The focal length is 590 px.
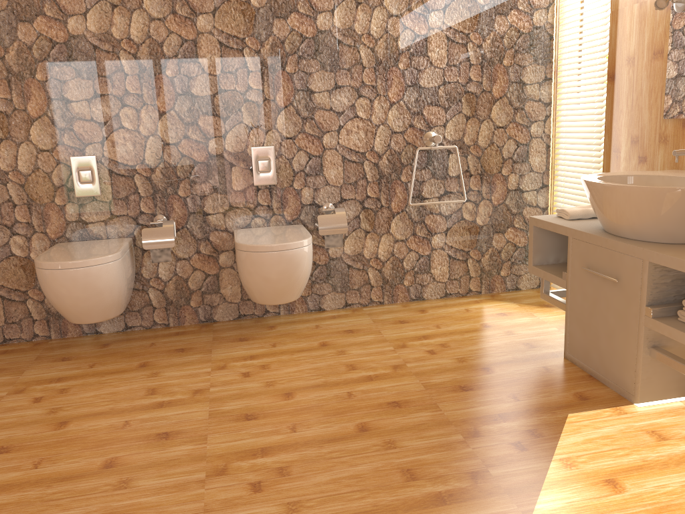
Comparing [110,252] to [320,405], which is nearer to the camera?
[320,405]

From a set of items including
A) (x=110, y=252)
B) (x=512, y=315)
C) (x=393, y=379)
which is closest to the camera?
(x=393, y=379)

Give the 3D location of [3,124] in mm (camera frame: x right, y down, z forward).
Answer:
(-1618, -633, 2827)

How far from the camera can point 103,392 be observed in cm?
244

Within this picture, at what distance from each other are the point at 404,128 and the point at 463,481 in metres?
2.01

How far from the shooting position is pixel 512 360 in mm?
2559

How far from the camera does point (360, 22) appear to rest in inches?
120

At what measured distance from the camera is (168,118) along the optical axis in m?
2.97

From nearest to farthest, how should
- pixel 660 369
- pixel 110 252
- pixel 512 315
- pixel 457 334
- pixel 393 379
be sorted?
pixel 660 369 → pixel 393 379 → pixel 110 252 → pixel 457 334 → pixel 512 315

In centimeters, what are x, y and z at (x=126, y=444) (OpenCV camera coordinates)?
(-73, 64, 202)

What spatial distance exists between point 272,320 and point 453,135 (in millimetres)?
1422

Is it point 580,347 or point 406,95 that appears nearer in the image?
point 580,347

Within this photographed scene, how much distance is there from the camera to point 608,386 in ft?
7.44

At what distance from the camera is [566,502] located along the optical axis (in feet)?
5.28

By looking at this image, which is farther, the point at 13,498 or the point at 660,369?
the point at 660,369

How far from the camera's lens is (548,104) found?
3.34 m

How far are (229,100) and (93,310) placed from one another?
1.22 m

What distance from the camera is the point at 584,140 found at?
10.3ft

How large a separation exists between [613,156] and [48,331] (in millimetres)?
2977

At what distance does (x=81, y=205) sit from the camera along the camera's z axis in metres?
2.97

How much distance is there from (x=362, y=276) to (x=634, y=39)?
1.75m

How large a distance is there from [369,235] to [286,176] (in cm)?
56

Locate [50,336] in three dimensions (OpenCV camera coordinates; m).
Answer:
(-1.51, 0.41, 3.07)
